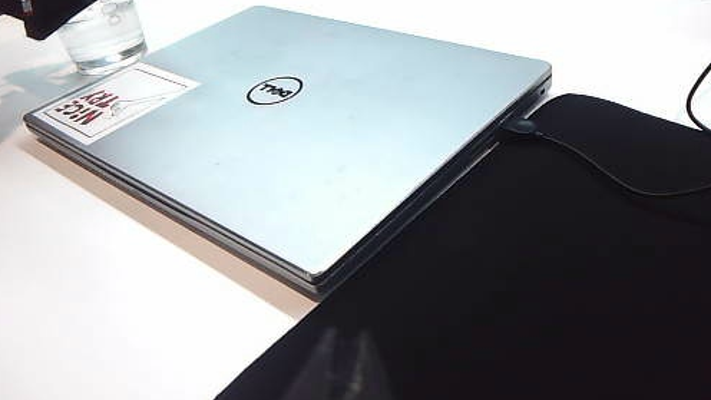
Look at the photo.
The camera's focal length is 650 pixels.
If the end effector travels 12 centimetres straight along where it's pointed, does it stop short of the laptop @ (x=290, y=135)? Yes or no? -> yes
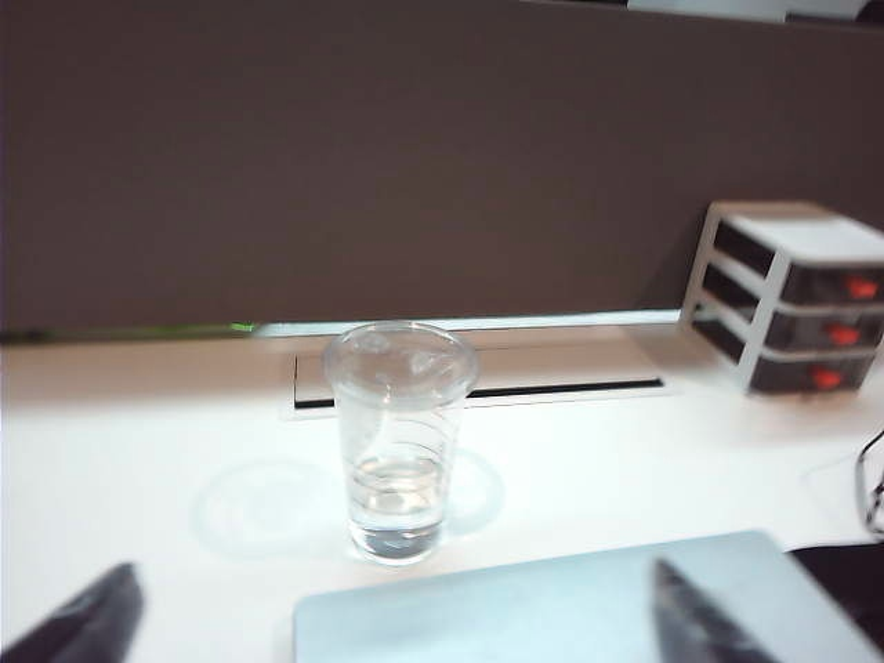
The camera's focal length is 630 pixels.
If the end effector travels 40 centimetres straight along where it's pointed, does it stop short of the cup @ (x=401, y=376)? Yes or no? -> no
